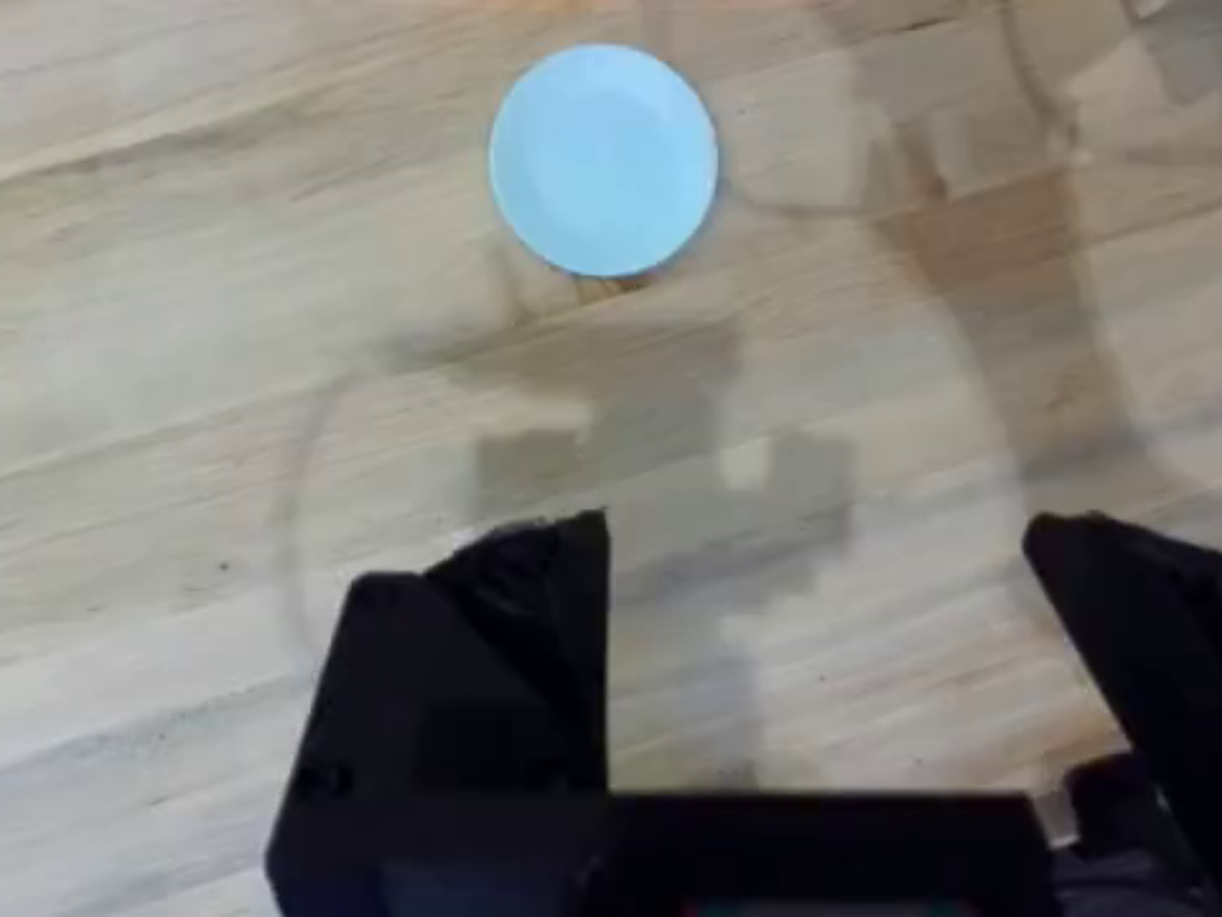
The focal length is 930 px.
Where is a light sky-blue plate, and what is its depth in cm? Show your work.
Position in the image: (602, 128)
Edge pixels: (490, 161), (716, 161)
Span in pixels = 716 - 490 = 226 px
Actual span ≈ 11.4 cm
Distance = focal length × actual span / span in pixels = 930 × 11.4 / 226 = 46.9 cm
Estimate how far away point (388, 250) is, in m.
0.468
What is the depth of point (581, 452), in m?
0.481
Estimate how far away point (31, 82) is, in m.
0.451
